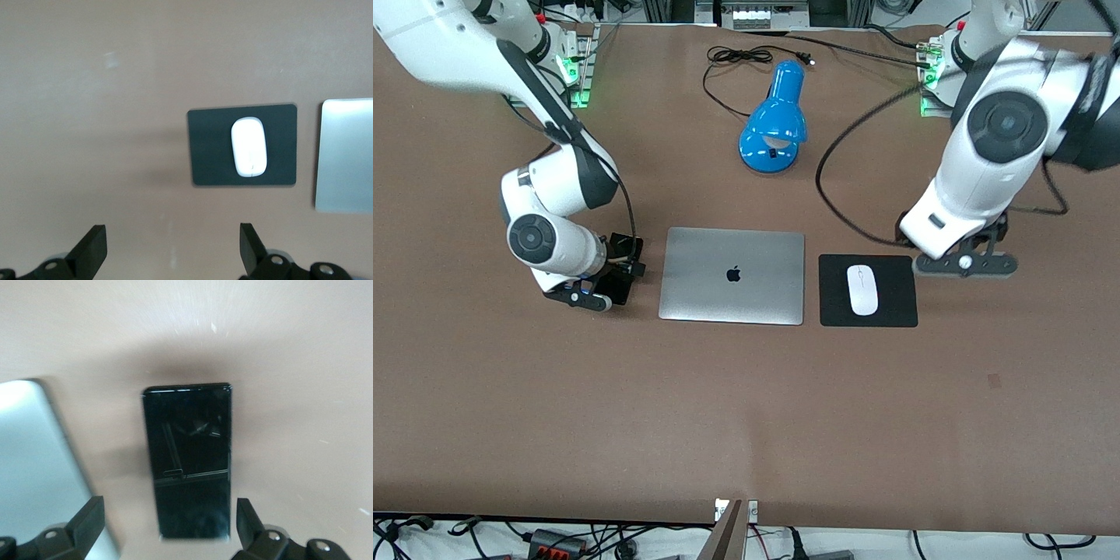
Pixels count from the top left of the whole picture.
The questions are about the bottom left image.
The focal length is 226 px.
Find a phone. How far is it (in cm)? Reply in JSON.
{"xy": [187, 457], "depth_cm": 18.5}
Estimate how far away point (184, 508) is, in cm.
20.5
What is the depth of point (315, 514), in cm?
22.6
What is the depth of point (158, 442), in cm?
18.0
